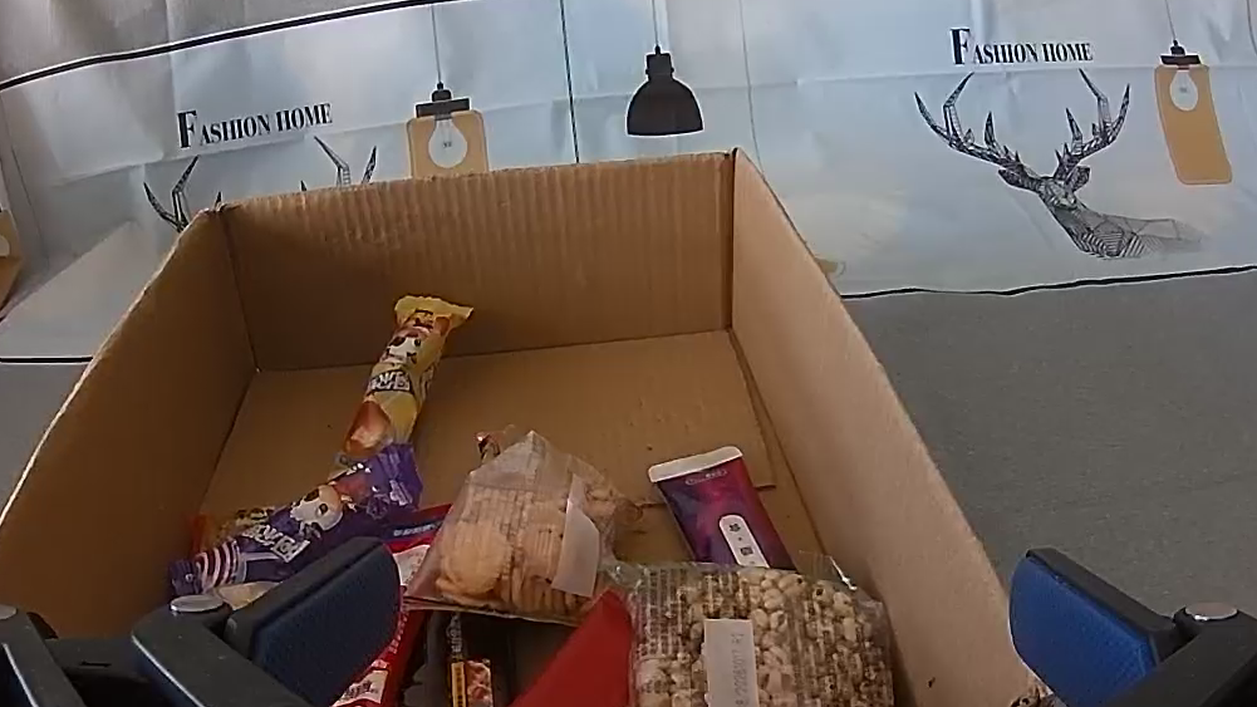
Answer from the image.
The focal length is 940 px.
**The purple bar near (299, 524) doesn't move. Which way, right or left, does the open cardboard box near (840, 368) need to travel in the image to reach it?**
left

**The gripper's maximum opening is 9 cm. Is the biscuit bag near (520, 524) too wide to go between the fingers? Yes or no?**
no

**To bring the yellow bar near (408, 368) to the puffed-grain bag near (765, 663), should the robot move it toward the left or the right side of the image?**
right

